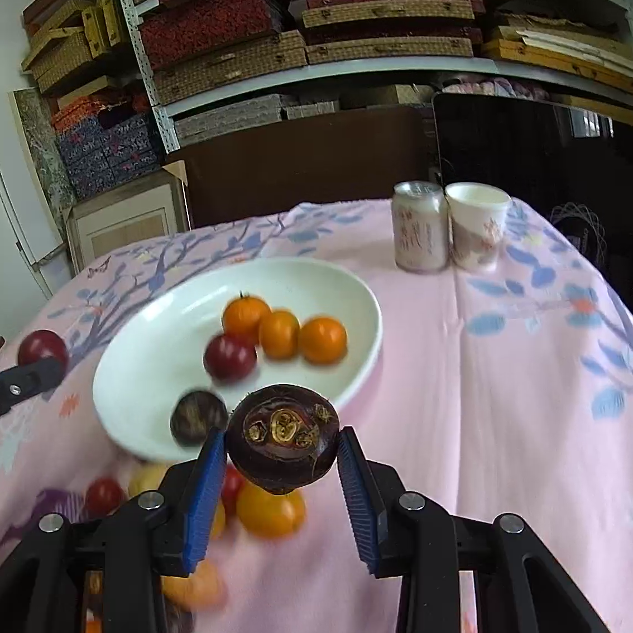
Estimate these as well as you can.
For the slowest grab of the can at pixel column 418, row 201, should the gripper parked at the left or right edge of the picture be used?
left
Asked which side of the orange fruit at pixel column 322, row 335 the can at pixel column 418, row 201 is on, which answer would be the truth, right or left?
right
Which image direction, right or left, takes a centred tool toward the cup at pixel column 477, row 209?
right
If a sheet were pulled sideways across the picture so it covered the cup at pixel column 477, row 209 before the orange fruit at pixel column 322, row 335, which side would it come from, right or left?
right
